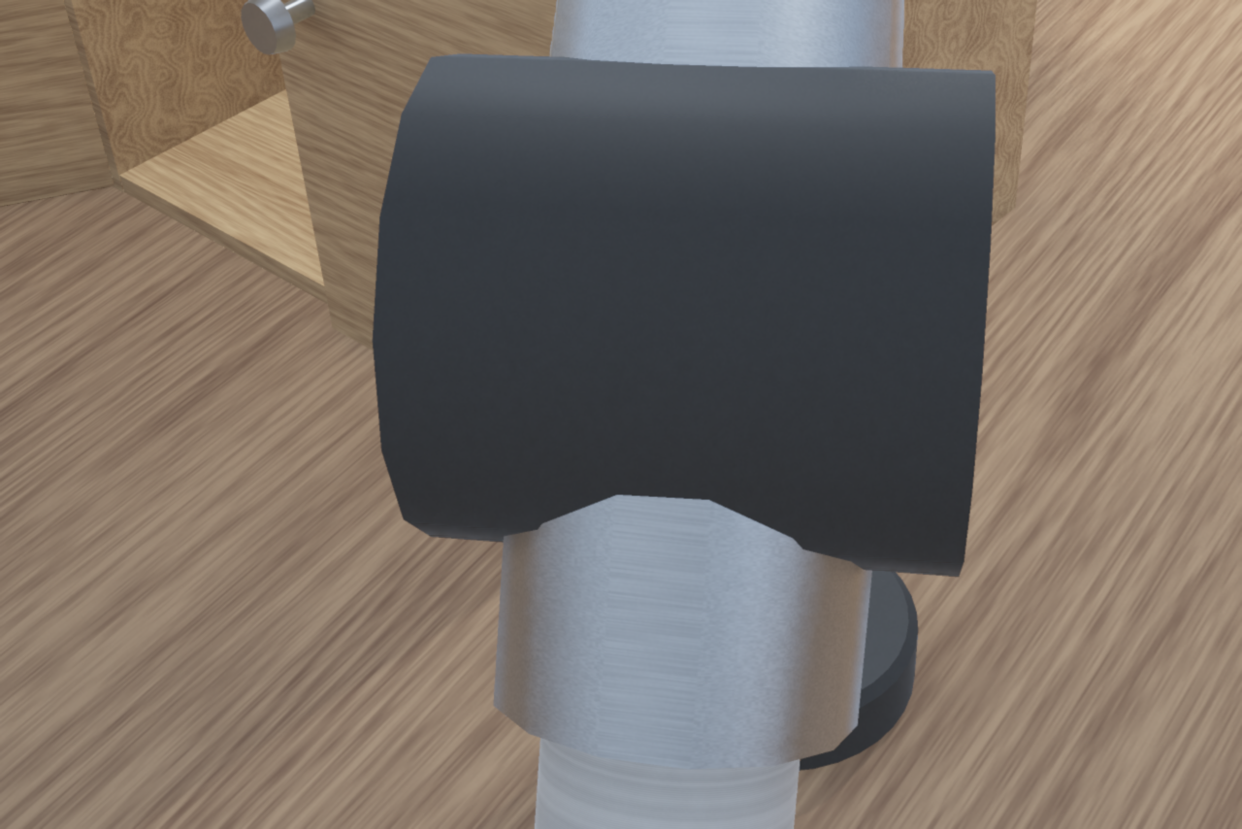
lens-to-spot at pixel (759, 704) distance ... 28 centimeters
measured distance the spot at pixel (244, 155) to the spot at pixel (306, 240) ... 11 centimeters
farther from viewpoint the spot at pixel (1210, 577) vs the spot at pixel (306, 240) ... the spot at pixel (306, 240)
